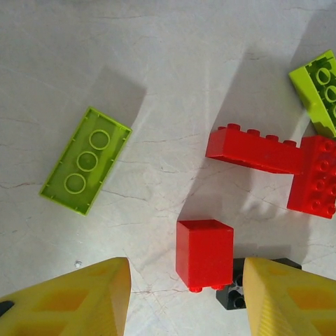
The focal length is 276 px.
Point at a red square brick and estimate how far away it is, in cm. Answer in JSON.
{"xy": [204, 254], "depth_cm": 17.8}
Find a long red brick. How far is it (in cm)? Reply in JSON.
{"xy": [253, 149], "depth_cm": 18.8}
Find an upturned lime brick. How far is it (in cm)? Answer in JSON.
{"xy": [85, 159], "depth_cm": 17.5}
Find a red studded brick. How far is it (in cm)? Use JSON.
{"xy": [317, 176], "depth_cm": 21.9}
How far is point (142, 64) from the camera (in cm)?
19.7
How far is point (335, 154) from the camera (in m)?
0.222
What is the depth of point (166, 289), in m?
0.204
